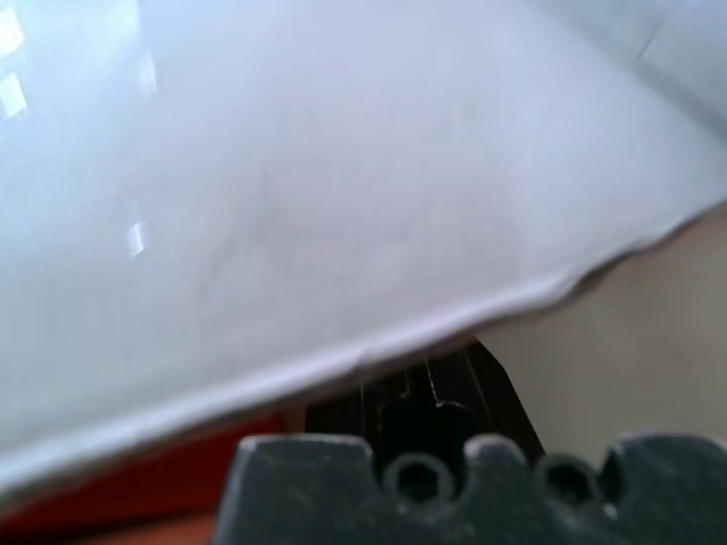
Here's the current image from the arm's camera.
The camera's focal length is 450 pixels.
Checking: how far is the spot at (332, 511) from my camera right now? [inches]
around 2.0 in
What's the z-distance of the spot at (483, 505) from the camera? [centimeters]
around 5.2 cm
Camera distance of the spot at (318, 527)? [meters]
around 0.049 m
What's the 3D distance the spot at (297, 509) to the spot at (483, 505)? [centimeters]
around 2.2 cm
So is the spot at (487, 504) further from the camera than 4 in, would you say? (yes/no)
no
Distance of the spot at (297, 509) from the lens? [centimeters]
around 5.1 cm
